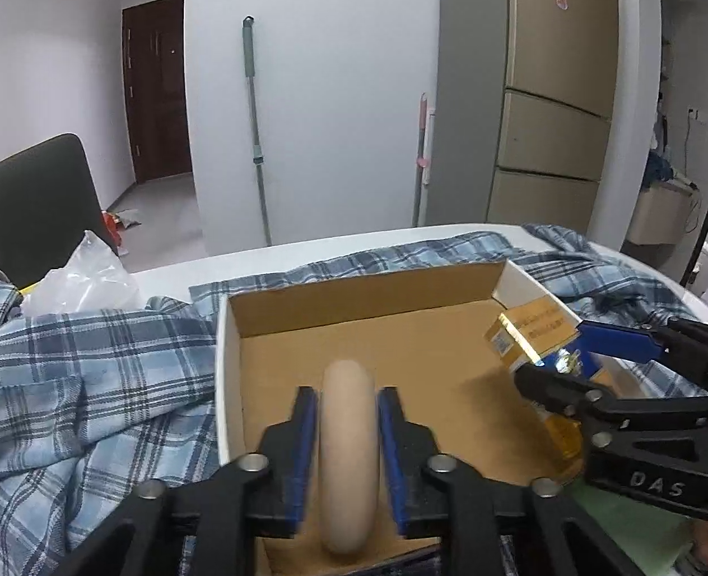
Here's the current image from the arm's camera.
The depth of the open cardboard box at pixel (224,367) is one hundred seventy-one millimetres.
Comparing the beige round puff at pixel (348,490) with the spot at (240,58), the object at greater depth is the spot at (240,58).
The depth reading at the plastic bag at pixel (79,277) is two hundred twenty-five millimetres.
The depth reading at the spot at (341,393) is ninety-eight millimetres.
